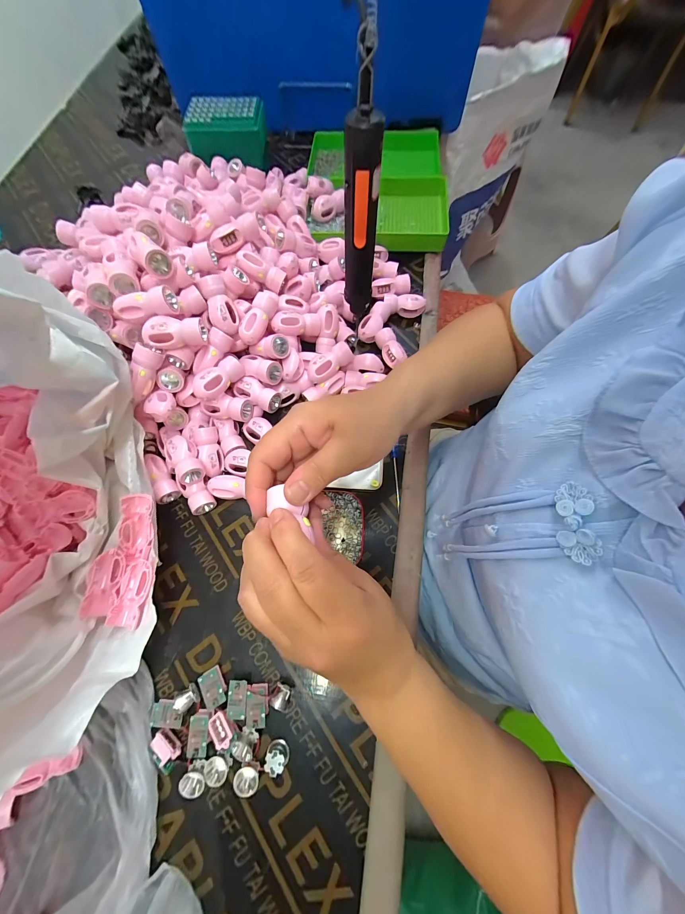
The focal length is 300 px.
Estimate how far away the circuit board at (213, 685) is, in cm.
32.1
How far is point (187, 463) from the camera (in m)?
0.360
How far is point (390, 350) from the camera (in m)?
0.445
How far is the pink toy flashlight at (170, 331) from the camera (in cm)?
35.4
